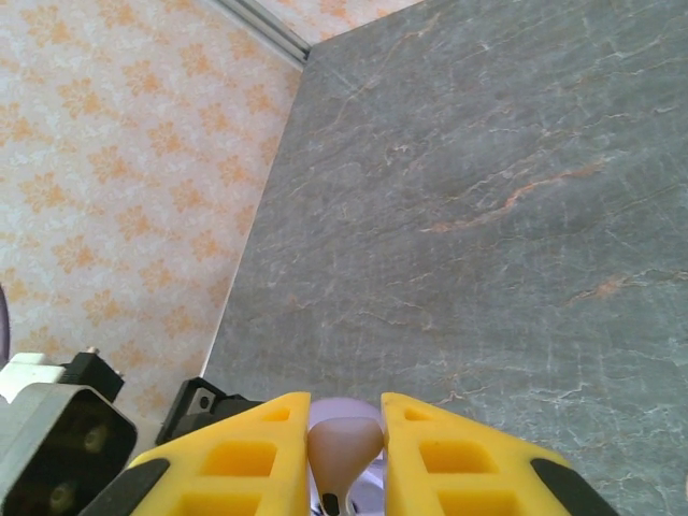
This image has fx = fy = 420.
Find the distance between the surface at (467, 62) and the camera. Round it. Somewhere near 18 in.
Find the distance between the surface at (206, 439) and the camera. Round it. Somewhere near 3 in.
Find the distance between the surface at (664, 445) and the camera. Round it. Somewhere near 10 in.
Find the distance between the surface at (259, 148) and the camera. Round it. Somewhere near 31 in.
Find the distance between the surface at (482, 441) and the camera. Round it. Somewhere near 3 in.
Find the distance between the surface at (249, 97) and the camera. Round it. Somewhere near 30 in.
